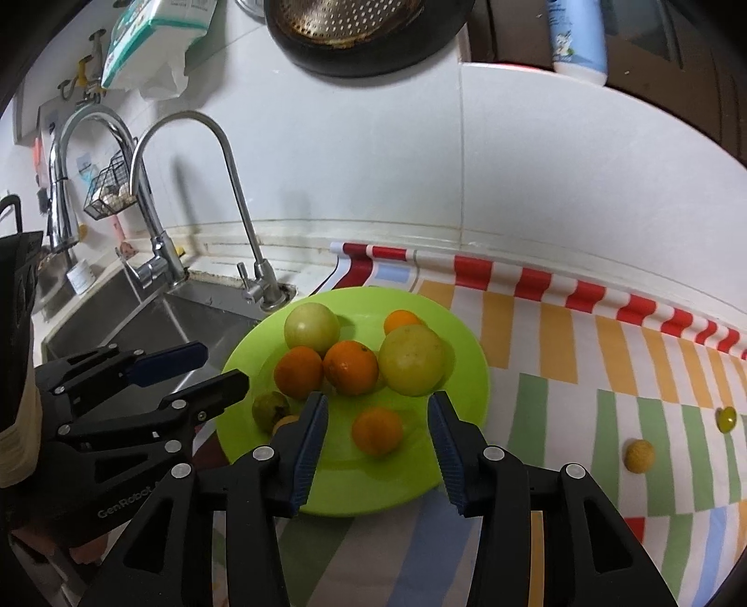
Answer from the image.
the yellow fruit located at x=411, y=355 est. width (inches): 1.8
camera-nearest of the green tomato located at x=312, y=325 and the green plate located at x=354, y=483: green plate
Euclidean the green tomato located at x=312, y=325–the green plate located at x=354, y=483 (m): 0.127
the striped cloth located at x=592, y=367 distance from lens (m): 0.212
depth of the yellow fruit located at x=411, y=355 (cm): 19.3
